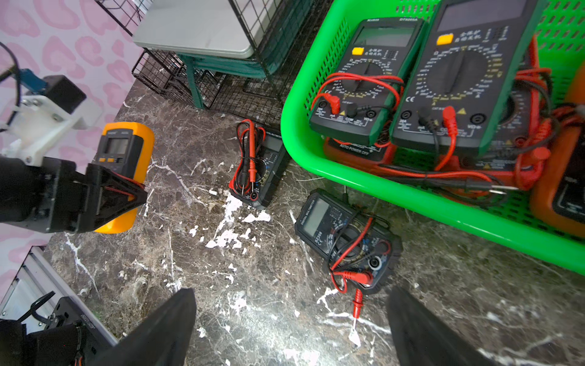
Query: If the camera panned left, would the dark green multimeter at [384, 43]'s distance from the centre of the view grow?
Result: yes
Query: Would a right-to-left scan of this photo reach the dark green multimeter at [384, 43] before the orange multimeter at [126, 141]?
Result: yes
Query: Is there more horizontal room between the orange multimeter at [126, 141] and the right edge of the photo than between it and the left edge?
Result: yes
